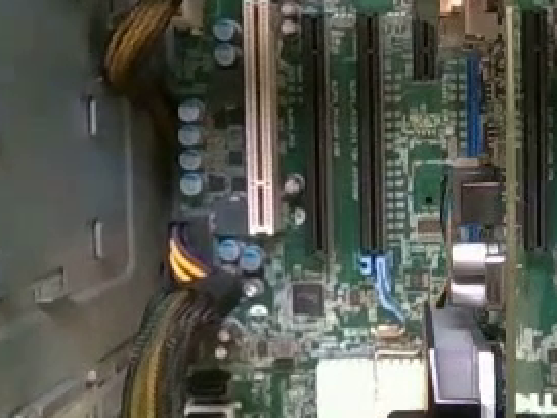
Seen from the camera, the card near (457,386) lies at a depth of 14.5 cm.
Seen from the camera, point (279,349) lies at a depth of 31.7 cm.
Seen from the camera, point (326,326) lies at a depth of 31.4 cm.
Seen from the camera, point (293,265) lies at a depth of 31.4 cm.
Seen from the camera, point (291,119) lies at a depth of 30.8 cm.
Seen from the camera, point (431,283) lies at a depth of 30.5 cm.
